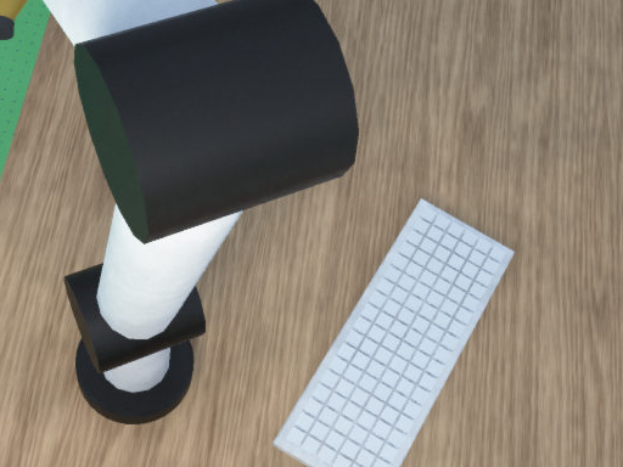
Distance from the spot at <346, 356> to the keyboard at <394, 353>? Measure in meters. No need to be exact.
0.06 meters
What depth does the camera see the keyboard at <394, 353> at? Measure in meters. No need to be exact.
1.15 meters
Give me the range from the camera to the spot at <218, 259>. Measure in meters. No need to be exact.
1.18 meters
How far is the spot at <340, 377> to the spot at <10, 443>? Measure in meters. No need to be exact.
0.36 meters
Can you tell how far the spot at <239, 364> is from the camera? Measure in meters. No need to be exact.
1.13 meters
